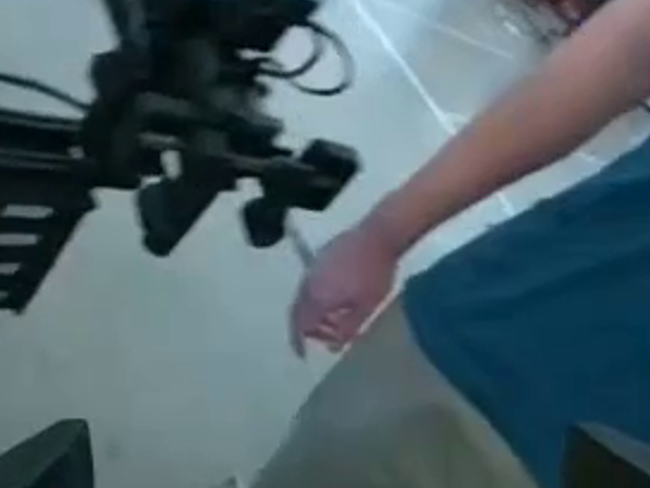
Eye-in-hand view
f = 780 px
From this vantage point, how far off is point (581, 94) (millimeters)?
582 millimeters.

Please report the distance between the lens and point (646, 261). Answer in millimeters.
522 millimeters.

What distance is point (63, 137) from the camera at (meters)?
0.694 meters.

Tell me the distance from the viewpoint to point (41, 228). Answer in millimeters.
712 millimeters.

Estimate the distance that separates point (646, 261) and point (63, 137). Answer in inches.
19.3 inches.

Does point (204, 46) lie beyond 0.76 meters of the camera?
No.

